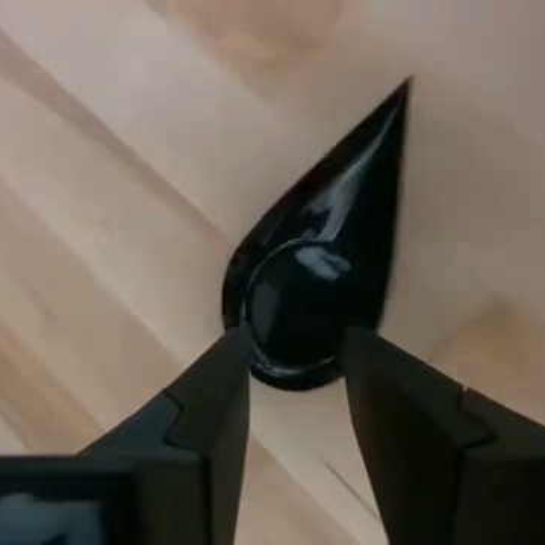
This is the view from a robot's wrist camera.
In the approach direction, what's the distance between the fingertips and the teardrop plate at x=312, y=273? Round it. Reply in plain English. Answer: The forward offset of the teardrop plate at x=312, y=273 from the gripper's fingertips along the tool axis is 5 cm.
